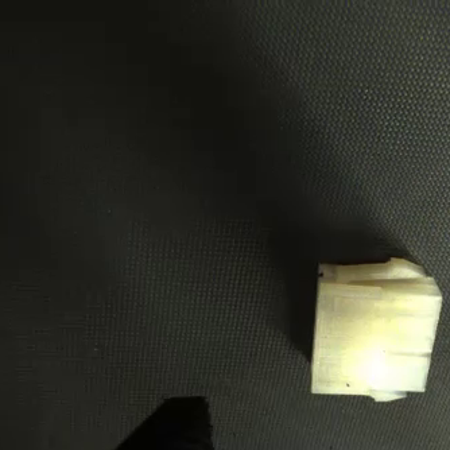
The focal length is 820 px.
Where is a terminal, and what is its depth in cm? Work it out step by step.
Pixel: (371, 332)
Edge pixels: (371, 397), (382, 263)
Span in pixels = sqrt((382 - 371)^2 + (397 - 263)^2) = 134 px
True span ≈ 2.7 cm
Depth = focal length * true span / span in pixels = 820 * 2.7 / 134 = 16.5 cm
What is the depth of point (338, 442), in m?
0.182
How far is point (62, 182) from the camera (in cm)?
14.9
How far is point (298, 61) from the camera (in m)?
0.143
